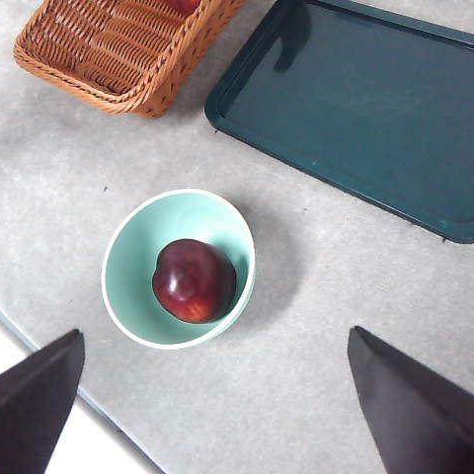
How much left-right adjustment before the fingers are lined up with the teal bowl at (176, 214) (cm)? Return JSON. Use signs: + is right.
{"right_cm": -3.3}
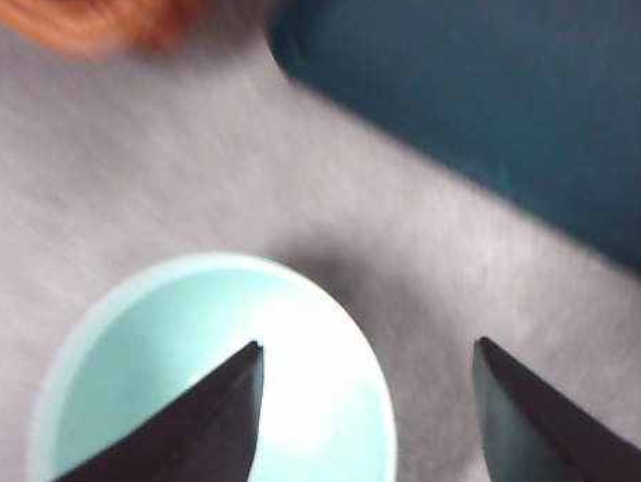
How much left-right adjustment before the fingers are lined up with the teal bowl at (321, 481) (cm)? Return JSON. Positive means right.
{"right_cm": -1.7}
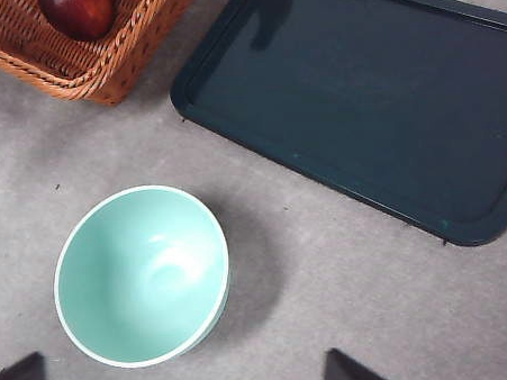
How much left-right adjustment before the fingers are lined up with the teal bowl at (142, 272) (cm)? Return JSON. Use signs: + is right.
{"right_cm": -3.2}
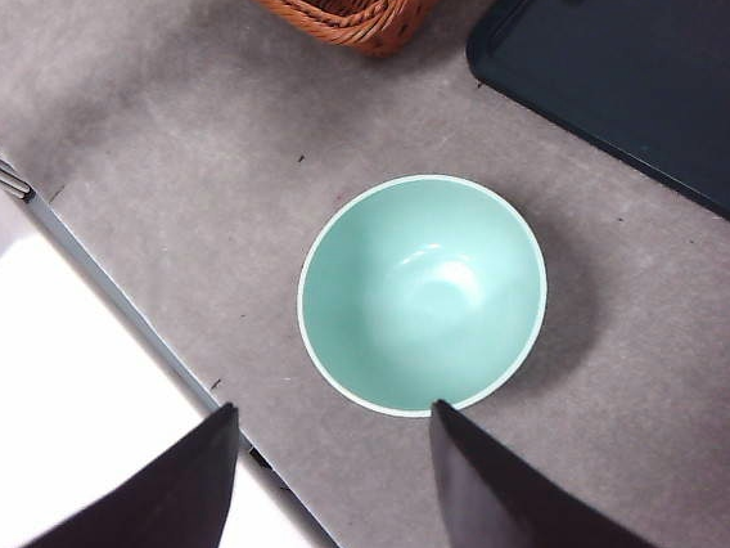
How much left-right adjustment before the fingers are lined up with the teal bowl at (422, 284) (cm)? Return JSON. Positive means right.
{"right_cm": 5.2}
